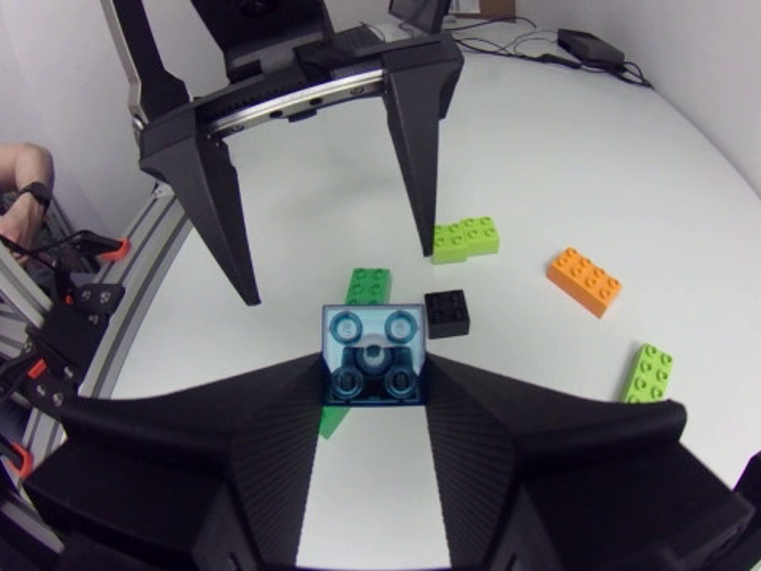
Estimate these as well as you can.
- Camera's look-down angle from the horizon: 50 deg
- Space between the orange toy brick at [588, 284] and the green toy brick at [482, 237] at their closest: 52 millimetres
